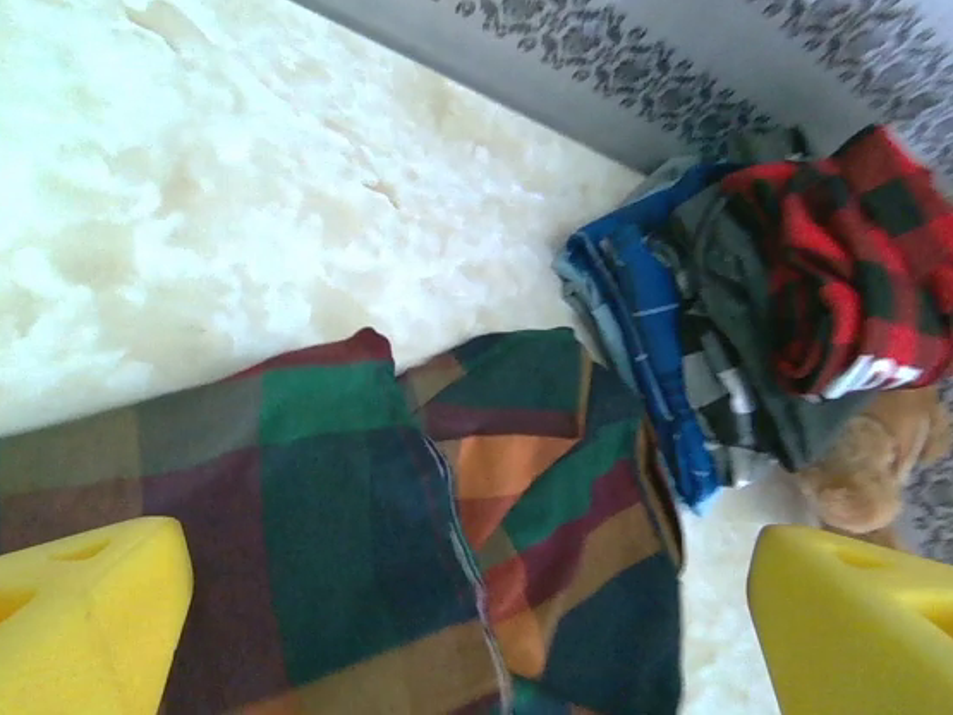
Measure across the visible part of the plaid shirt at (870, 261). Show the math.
Real size ≈ 16.8 cm
Edges: (838, 152), (906, 383)
Apparent size = √((906 − 838)² + (383 − 152)²) = 241 px
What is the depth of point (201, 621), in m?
0.277
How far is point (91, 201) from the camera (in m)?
0.323
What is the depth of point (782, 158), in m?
0.556
